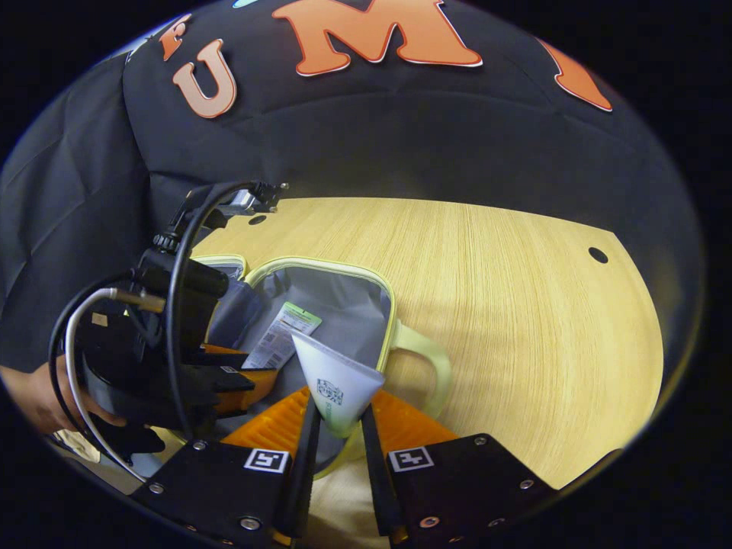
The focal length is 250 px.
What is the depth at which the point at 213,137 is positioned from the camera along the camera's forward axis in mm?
493

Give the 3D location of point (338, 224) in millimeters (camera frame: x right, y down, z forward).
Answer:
(-58, -123, 517)

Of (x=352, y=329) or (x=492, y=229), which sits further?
(x=492, y=229)

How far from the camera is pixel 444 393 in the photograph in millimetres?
227

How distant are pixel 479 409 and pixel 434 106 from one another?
1.711ft

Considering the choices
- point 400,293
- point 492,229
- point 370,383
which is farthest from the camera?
point 492,229

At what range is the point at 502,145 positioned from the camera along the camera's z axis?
0.349 meters

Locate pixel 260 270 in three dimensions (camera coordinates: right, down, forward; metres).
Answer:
(-0.146, -0.007, 0.317)

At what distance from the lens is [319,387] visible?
95 mm

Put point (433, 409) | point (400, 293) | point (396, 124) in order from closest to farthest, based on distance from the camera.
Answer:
point (433, 409)
point (400, 293)
point (396, 124)

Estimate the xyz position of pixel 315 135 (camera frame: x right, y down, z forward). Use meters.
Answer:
(-0.102, -0.355, 0.457)

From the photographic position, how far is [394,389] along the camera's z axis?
0.787 feet

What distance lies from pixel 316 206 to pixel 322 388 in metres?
0.584

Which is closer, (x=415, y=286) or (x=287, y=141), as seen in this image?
(x=415, y=286)

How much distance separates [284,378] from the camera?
0.247m

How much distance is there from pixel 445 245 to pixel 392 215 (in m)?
0.157

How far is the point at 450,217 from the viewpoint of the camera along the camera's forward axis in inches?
19.14

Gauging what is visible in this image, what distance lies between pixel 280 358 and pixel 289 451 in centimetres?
21.0

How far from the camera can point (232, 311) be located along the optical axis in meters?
0.271

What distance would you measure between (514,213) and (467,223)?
0.472ft

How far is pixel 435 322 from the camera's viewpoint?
30.3cm

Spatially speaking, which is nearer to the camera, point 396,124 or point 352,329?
point 352,329

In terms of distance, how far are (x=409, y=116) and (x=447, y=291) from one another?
0.367 metres
